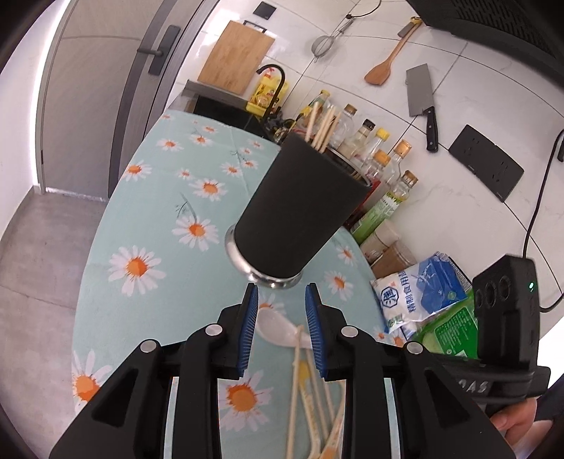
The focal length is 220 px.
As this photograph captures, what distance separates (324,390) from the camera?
0.191 m

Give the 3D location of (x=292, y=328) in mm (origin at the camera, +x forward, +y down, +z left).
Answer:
(235, 107, -10)

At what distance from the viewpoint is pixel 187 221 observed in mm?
267

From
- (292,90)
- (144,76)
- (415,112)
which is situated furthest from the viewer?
(292,90)

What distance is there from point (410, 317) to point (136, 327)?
1.324 ft

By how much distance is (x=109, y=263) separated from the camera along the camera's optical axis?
16.6 centimetres

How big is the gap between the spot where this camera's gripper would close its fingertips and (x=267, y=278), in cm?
13.5

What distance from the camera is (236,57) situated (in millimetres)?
772

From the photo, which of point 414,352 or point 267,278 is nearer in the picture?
point 414,352

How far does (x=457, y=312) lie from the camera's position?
27.5cm

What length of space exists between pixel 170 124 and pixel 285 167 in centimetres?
43.0

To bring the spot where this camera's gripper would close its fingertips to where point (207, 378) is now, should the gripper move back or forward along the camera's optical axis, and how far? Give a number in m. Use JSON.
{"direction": "back", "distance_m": 0.077}

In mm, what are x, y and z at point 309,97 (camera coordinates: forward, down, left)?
(856, -636, -120)

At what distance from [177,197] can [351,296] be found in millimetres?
310

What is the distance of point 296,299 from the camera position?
0.273m

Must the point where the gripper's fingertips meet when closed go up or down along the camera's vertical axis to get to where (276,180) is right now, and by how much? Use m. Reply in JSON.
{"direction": "up", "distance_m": 0.090}

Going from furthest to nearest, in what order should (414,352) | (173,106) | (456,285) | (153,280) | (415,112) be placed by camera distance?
(173,106)
(415,112)
(456,285)
(153,280)
(414,352)

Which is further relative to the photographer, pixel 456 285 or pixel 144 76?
pixel 144 76

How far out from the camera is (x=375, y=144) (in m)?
0.476

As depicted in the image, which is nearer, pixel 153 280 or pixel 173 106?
pixel 153 280

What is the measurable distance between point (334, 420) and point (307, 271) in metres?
0.215

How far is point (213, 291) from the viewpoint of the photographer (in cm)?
21.9

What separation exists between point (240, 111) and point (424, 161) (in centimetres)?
88.7

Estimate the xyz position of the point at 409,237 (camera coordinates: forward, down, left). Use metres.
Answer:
(0.430, 0.004, -0.281)

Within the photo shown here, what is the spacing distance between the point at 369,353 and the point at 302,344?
0.581 ft

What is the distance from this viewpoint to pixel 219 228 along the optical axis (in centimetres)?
29.2

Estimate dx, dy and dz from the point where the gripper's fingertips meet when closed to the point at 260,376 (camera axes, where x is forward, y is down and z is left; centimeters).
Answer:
(4.5, 9.8, 2.1)
